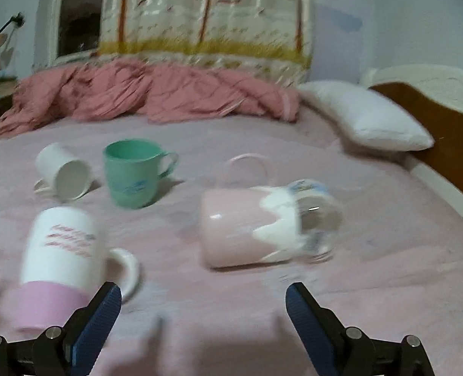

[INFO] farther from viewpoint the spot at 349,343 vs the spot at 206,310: spot at 206,310
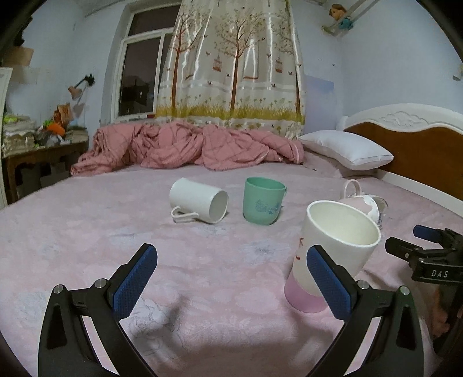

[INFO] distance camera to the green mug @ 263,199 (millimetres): 352
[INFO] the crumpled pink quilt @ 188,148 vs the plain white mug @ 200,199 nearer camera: plain white mug
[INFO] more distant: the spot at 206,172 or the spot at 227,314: spot at 206,172
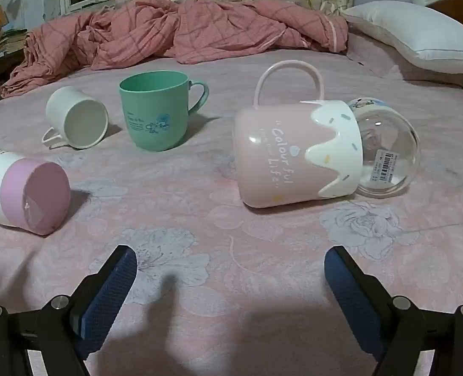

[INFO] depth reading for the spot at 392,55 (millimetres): 657
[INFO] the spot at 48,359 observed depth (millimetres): 43
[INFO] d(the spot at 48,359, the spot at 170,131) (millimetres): 293
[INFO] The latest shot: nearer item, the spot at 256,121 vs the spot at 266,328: spot at 266,328
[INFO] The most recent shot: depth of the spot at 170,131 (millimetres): 311
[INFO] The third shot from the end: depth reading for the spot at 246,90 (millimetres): 1039
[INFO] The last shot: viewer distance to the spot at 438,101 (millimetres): 456
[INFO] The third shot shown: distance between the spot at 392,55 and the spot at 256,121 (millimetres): 795
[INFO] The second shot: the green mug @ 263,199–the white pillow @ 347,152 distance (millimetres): 717
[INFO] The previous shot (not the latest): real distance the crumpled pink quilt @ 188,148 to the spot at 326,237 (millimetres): 978
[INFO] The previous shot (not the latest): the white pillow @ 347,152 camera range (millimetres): 765
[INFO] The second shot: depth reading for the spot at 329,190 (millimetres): 619
